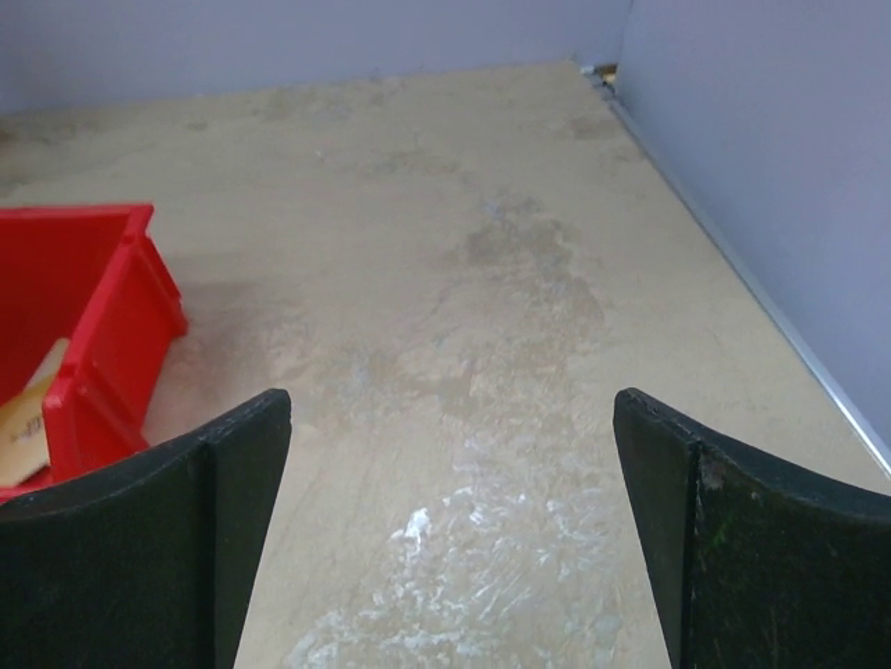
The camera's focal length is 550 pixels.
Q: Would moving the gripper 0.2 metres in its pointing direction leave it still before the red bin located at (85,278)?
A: no
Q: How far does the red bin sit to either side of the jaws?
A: left 0.232 metres
